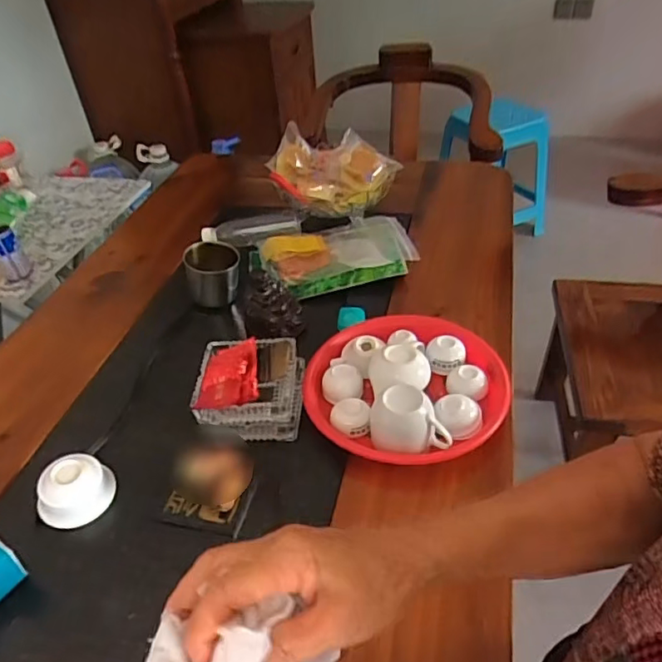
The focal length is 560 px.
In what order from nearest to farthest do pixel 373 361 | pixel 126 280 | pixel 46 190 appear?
pixel 373 361, pixel 126 280, pixel 46 190

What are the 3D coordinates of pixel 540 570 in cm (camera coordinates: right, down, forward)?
(12.3, 14.1, 33.1)

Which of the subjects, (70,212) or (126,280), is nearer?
(126,280)

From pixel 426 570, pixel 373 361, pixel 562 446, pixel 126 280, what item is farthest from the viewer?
pixel 562 446

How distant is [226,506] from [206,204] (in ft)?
2.395

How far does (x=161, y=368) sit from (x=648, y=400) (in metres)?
0.889

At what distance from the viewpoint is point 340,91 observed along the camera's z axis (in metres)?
1.783

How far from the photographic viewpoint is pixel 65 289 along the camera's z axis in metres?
0.976

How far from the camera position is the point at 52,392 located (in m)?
0.815

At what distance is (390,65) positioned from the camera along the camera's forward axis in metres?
1.646

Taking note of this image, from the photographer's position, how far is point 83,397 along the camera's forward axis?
751mm

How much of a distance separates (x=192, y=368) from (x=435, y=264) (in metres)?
0.423

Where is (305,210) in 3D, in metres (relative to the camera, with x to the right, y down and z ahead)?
(-0.046, -0.216, 1.012)

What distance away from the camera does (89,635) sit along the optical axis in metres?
0.543

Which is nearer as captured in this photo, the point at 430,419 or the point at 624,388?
the point at 430,419

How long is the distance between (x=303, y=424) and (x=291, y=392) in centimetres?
4.2

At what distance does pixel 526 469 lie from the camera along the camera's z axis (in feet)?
4.716

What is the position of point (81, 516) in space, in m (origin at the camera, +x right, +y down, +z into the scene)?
(-0.282, 0.209, 0.635)

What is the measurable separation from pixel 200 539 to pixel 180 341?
319 mm

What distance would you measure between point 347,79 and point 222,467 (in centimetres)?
143.0

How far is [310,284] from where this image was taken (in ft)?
3.025

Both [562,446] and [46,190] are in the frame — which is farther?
[46,190]

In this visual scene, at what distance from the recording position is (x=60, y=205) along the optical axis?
5.196ft
